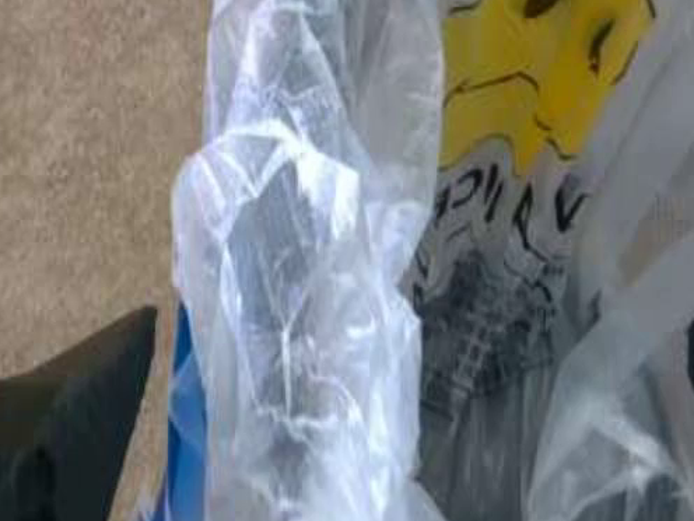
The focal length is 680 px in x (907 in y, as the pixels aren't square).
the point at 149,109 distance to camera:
40 cm
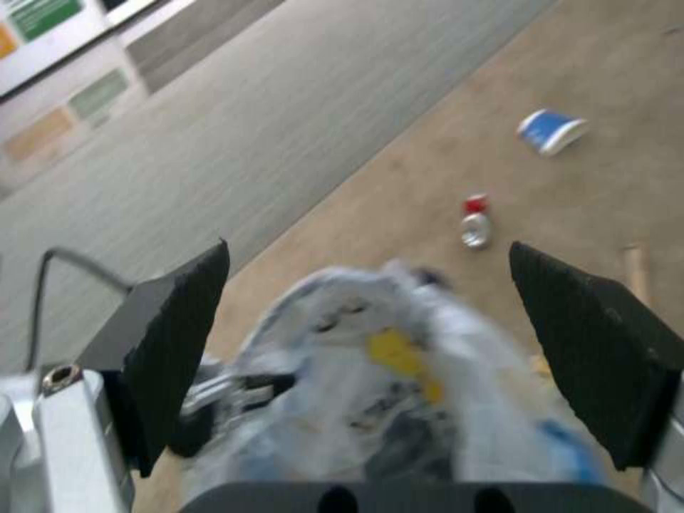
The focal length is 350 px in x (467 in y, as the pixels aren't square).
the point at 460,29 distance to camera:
141 cm
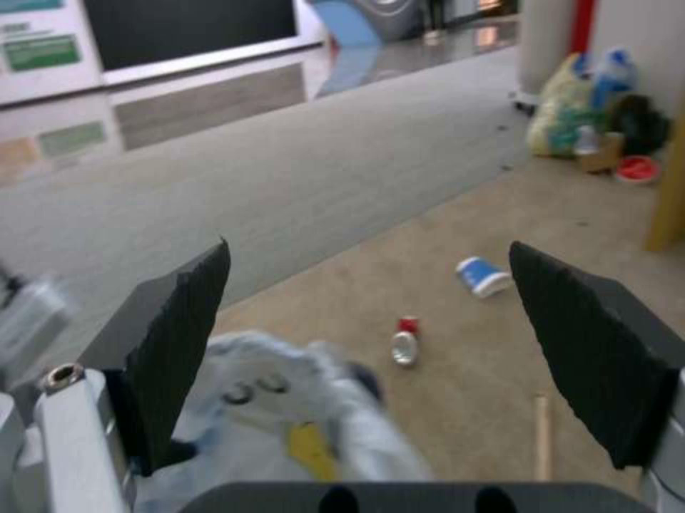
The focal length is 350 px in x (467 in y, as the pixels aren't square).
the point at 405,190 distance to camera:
145 cm
